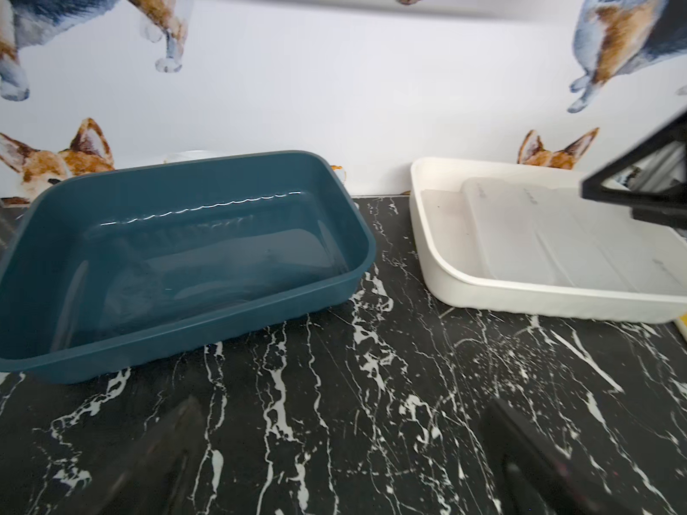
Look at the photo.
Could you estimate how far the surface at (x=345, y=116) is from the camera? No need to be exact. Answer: 43 cm
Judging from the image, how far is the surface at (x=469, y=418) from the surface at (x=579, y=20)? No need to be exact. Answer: 51 cm
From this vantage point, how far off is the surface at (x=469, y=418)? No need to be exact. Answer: 28 cm
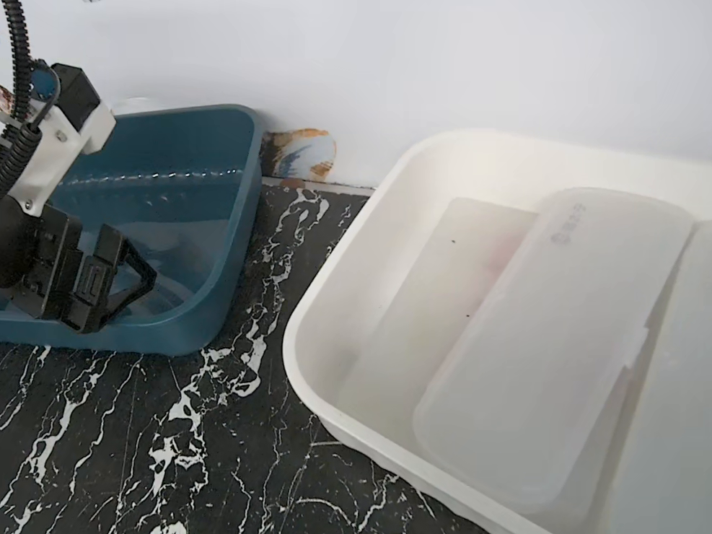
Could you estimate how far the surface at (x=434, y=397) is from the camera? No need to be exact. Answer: 29 cm
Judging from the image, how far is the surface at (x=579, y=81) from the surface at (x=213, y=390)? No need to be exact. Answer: 33 cm
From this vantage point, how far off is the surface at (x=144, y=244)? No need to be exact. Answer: 45 cm
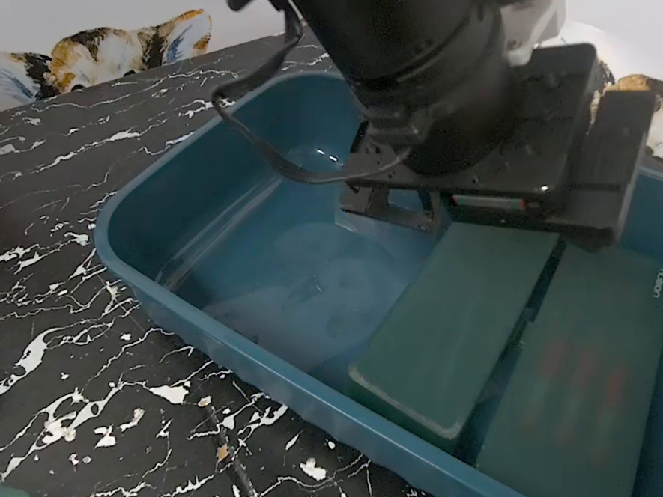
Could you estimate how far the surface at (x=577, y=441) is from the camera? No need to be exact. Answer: 25 cm
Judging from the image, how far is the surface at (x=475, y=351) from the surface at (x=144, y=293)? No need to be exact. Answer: 19 cm
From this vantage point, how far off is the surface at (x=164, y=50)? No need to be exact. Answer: 63 cm
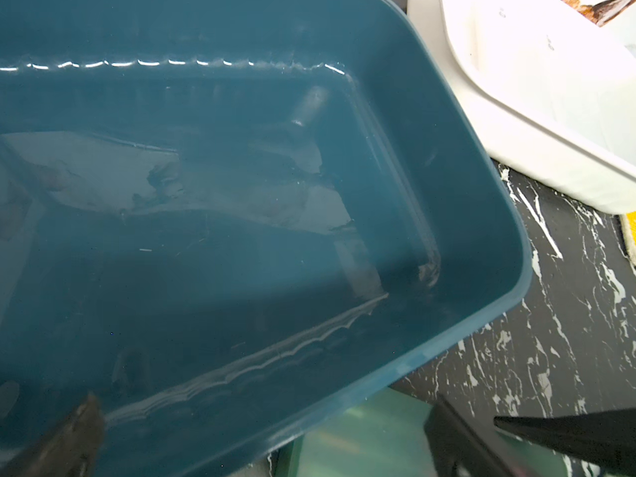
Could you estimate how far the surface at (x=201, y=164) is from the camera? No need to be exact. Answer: 22 cm
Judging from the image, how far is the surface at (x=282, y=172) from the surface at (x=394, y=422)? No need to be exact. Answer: 17 cm
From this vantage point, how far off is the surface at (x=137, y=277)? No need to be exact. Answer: 18 cm
